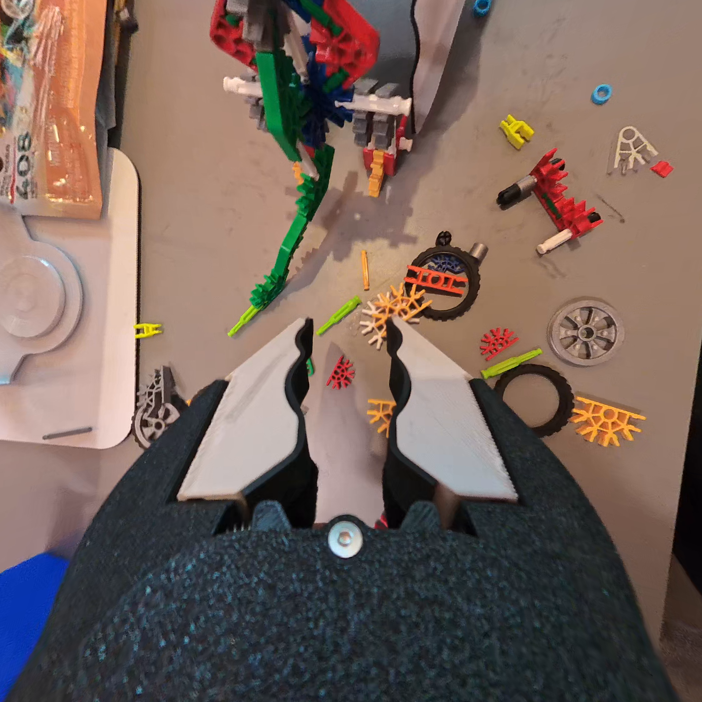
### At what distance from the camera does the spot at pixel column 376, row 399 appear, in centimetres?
19.8 centimetres.

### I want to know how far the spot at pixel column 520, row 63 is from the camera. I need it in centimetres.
18.1 centimetres.

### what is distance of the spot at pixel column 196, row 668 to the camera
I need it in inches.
1.5 inches.

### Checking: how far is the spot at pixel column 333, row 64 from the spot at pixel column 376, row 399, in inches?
6.6 inches.

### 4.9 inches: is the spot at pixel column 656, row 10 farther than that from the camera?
Yes.

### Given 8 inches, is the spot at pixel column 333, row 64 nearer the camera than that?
Yes.

